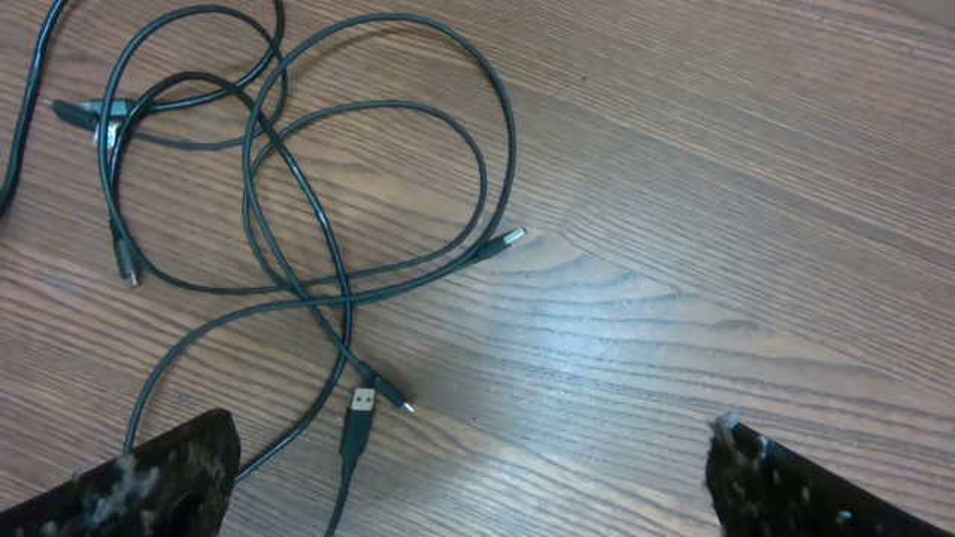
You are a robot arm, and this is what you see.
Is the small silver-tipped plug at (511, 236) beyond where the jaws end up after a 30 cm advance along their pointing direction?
no
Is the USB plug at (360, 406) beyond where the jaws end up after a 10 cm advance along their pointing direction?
yes
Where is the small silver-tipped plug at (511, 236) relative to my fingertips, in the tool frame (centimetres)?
2.0 cm right, 4.0 cm down and 20.5 cm forward
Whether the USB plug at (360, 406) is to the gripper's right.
no
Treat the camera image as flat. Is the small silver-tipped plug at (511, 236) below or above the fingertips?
above
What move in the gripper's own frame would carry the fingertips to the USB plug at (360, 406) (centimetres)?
6.5 cm left, 11.4 cm down and 13.6 cm forward
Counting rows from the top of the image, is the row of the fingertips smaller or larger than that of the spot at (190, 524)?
smaller
